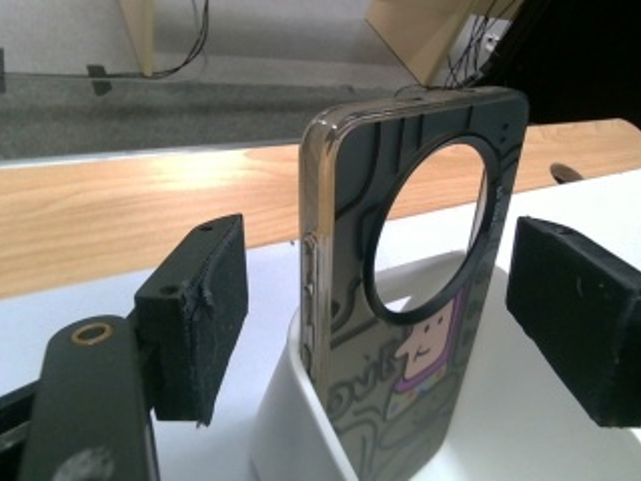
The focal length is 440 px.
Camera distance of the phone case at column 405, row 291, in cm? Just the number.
14.1

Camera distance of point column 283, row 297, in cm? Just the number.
24.3

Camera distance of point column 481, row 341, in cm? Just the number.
17.9

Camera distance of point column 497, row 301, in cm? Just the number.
16.8

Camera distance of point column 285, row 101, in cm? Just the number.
155.2

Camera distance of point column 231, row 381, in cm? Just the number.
20.8

